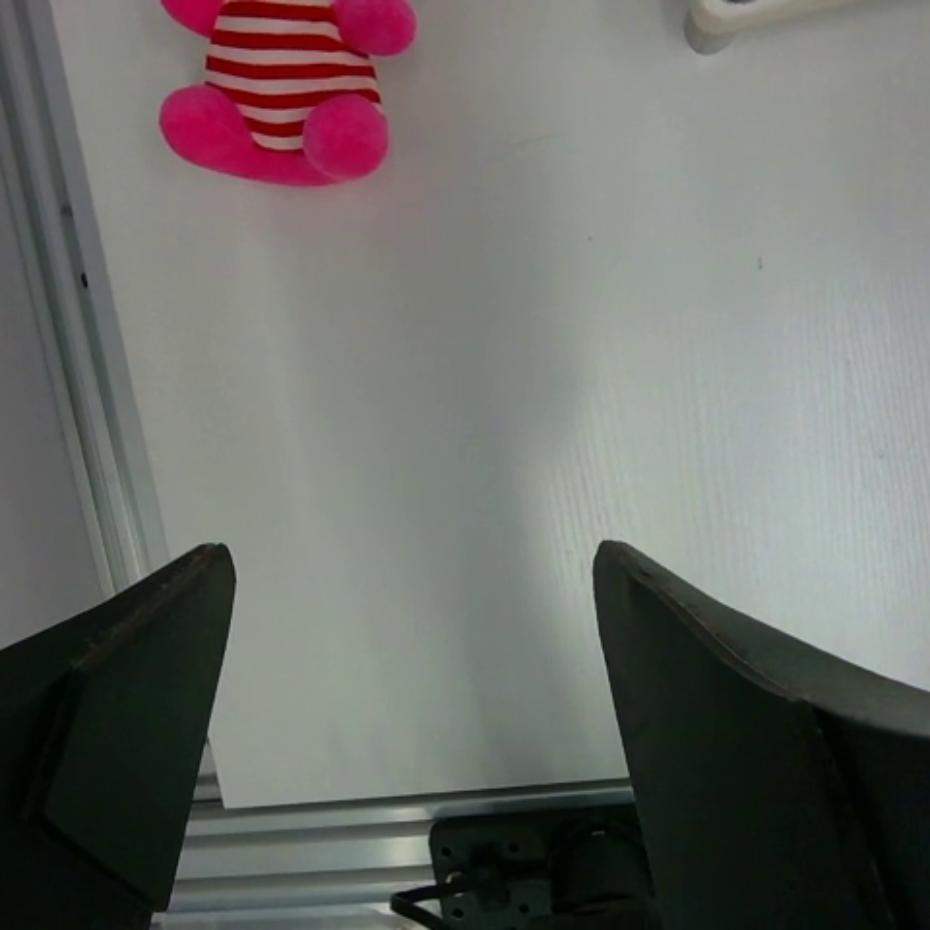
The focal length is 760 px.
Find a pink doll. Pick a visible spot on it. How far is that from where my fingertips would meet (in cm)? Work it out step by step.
Where the fingertips would meet: at (410, 563), depth ~ 14.9 cm
Pink doll: at (285, 111), depth ~ 35.0 cm
Ahead = object depth - fingertip depth = 35.0 - 14.9 = 20.1 cm
Right of the fingertips ~ -5.6 cm
Down from the fingertips ~ -18.4 cm
Straight-line distance = sqrt(ahead**2 + right**2 + down**2) = sqrt(20.1**2 + (-5.6)**2 + (-18.4)**2) = 27.8 cm
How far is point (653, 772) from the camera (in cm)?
11.2
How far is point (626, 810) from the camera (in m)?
0.43
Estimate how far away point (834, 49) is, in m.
0.36
